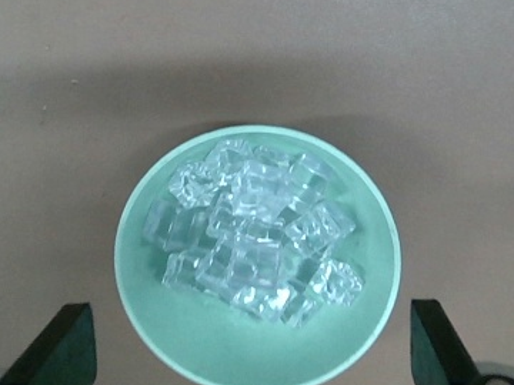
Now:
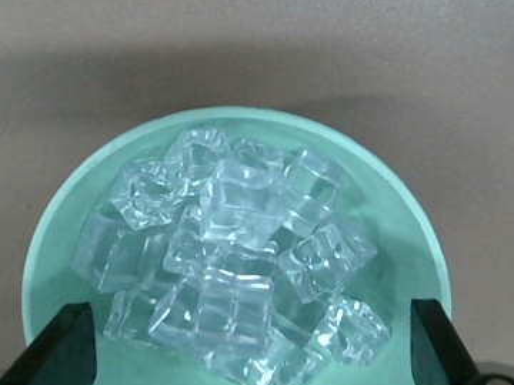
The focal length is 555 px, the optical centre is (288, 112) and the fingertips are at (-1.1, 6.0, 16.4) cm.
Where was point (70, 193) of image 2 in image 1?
[144, 188]
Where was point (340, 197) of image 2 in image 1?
[329, 187]
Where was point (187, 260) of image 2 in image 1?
[222, 229]
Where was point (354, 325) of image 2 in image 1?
[339, 278]
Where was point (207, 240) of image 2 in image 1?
[237, 214]
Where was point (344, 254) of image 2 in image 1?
[331, 226]
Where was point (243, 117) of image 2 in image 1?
[261, 132]
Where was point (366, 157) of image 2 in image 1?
[347, 162]
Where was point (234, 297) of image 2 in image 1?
[256, 251]
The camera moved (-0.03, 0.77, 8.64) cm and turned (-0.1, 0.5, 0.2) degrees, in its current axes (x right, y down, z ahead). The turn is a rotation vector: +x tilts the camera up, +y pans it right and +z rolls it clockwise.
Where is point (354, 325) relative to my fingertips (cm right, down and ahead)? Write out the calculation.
Match in image 1: (339, 278)
Lens distortion: small
Without the rotation = (339, 278) rotated by (0.1, -0.5, -0.2) degrees = (335, 277)
Parallax in y = 277 - 325 = -48 px
Pixels from centre = 277 - 112 = 165 px
Depth = (focal length * move down - pixels from centre * move ahead) / parallax = (555 * 0.77 - 165 * 8.64) / (-48) = (427.35 - 1425.6) / (-48) = -998.25 / (-48) = 20.8 cm
Right of the camera = (x - centre x) * depth / focal length = (354 - 288) * 20.8 / 555 = 2.5 cm
Down from the camera = (y - centre y) * depth / focal length = (325 - 112) * 20.8 / 555 = 8.0 cm
Offset = (right, down, depth) - fingertips = (2.5, 8.0, 20.8) - (-1.1, 6.0, 16.4) = (3.6, 2.0, 4.4) cm
Is that point where the fingertips would close? no
